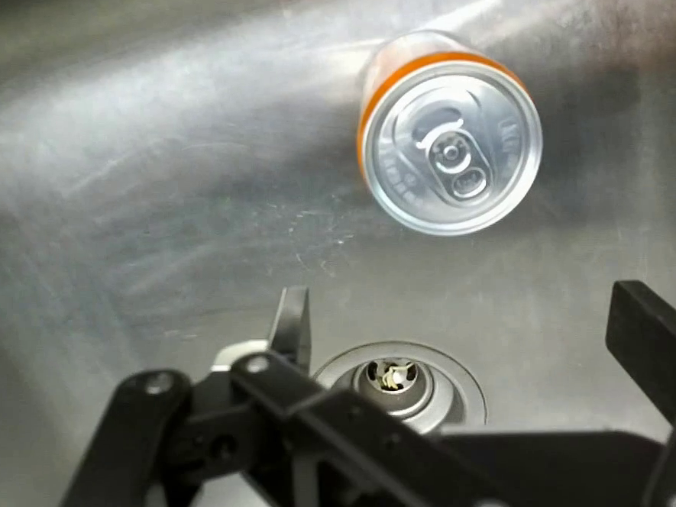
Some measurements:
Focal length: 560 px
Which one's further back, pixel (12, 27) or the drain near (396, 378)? the drain near (396, 378)
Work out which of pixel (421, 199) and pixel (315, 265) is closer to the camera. pixel (421, 199)
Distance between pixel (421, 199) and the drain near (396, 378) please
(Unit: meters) 0.219 m
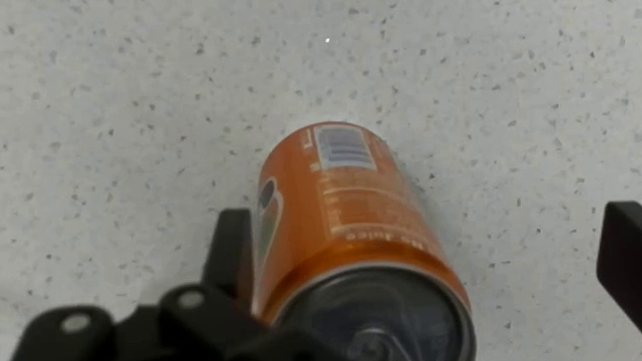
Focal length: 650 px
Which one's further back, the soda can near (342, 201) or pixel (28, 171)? pixel (28, 171)
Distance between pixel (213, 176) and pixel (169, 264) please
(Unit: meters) 0.044 m
